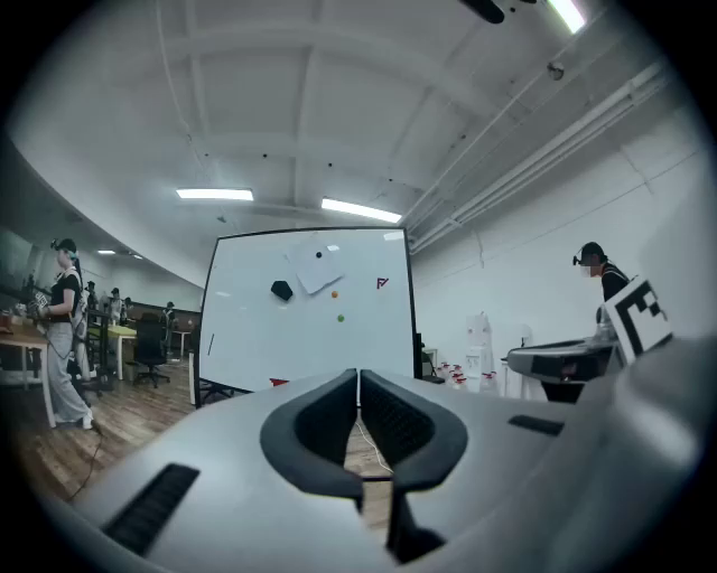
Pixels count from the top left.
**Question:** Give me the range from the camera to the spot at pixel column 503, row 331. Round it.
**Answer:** It's 192 centimeters away.

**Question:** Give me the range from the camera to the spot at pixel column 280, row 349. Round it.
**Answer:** It's 75 centimeters away.

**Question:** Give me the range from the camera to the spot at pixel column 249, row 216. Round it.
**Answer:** It's 334 centimeters away.

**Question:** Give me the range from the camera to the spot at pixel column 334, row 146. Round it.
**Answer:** It's 217 centimeters away.

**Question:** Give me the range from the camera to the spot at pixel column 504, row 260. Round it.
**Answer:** It's 205 centimeters away.

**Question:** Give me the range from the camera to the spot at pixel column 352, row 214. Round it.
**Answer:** It's 338 centimeters away.

